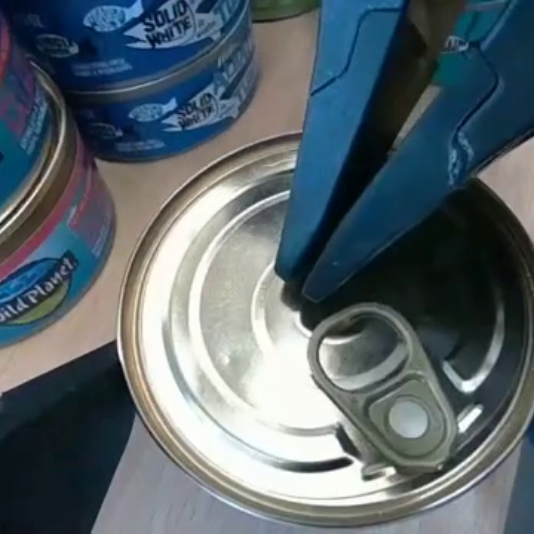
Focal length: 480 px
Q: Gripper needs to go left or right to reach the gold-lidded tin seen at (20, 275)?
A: Left
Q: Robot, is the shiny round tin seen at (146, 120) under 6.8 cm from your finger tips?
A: No
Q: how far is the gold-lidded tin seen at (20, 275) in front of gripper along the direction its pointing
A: Approx. 0.8 in
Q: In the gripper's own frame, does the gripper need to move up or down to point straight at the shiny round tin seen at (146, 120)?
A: Up
